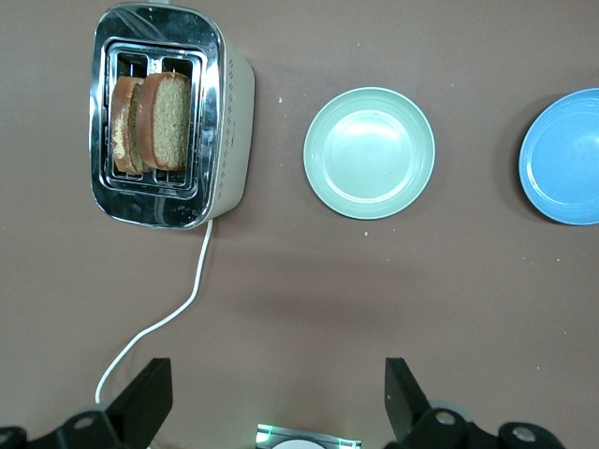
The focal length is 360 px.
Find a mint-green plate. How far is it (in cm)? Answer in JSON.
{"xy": [369, 147], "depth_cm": 56.7}
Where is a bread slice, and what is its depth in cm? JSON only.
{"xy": [163, 105], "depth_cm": 38.2}
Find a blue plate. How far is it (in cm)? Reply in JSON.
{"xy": [560, 147], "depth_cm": 54.1}
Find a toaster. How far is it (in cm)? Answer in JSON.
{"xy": [142, 39], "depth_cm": 39.5}
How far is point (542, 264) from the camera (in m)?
0.585
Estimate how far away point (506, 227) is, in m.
0.578
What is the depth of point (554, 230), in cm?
57.2
